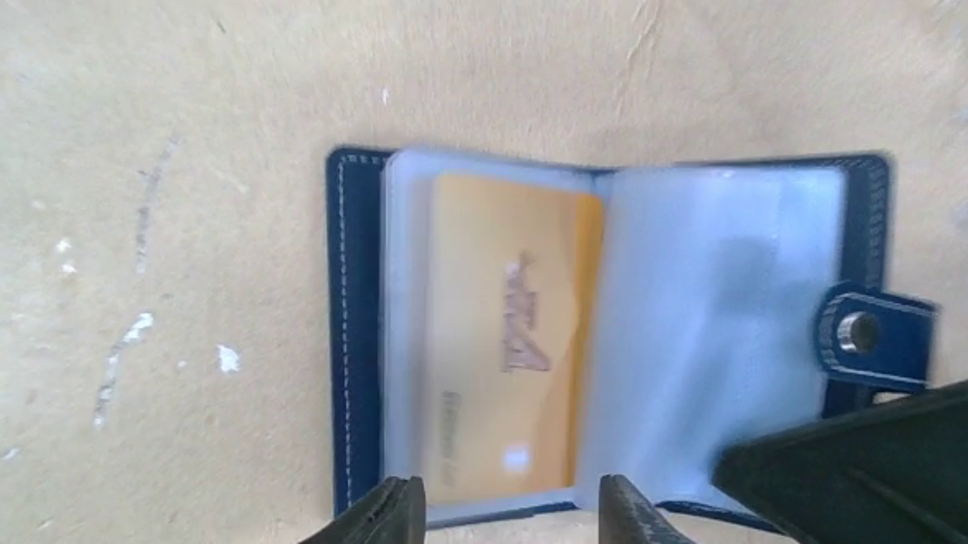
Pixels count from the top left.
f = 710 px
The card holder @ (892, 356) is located 93 mm from the end effector's fingertips.
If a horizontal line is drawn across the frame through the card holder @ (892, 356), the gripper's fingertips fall below it.
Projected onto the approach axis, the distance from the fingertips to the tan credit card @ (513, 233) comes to 77 mm.
